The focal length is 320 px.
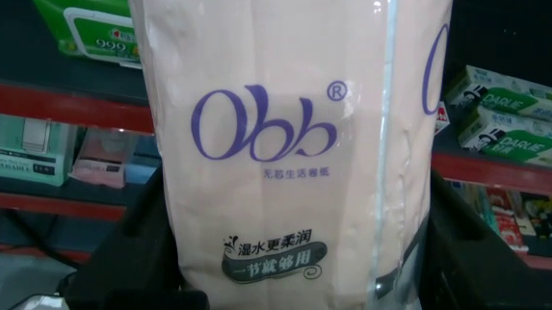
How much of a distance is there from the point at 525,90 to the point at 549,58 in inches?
7.45

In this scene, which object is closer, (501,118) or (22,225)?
(501,118)

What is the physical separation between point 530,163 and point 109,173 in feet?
2.542

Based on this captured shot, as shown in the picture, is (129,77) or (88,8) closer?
(88,8)

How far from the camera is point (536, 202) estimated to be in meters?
0.973

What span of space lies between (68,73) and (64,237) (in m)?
0.838

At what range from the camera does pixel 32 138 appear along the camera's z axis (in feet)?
2.163

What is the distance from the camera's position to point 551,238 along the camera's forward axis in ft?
3.062

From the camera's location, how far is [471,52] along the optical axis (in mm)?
552

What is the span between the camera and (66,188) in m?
0.694

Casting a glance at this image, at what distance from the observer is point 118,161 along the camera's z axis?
2.318 feet

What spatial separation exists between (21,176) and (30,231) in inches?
16.40

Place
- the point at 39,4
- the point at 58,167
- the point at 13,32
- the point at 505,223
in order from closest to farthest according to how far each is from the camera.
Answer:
the point at 39,4, the point at 13,32, the point at 58,167, the point at 505,223

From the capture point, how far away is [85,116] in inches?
14.95

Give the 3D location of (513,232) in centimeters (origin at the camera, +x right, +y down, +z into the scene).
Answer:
(66.5, 21.8, 91.2)

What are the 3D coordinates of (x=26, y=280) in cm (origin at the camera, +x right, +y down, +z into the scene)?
(-83.5, 42.0, 102.3)

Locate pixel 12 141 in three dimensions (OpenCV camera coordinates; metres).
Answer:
(-0.568, -0.030, 0.657)

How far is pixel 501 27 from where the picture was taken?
1.916 feet

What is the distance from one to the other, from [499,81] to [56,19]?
0.576 meters

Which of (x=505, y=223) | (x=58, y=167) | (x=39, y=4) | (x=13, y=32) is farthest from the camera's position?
(x=505, y=223)

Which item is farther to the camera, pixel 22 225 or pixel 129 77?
pixel 22 225

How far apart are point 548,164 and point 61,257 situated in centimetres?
123.1

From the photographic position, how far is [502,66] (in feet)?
1.827
